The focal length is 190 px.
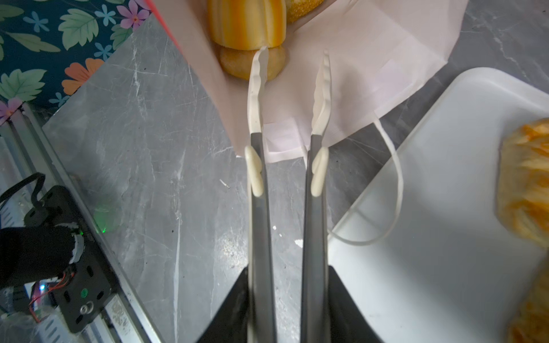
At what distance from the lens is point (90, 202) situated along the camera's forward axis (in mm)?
301

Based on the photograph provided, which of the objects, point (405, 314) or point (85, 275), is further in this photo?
point (85, 275)

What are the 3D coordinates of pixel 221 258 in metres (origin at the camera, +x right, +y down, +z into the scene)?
(-0.083, 0.111, 0.244)

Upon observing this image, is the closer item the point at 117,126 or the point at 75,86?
the point at 117,126

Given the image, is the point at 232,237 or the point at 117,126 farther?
the point at 117,126

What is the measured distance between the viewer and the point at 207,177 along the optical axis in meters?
0.274

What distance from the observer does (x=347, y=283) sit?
0.210m

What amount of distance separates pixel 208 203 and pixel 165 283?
0.108 meters

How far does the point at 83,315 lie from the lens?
24.6cm

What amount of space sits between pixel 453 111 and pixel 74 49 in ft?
2.215

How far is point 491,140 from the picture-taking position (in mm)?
216

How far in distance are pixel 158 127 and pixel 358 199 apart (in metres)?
0.318

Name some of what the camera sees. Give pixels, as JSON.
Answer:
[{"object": "round brown roll", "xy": [237, 66]}]

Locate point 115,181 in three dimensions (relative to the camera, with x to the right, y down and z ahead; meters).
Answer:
(-0.271, 0.023, 0.302)

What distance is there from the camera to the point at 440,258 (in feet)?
0.655

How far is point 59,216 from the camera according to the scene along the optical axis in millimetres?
287

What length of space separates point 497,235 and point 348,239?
0.146m

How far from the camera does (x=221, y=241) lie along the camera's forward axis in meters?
0.249
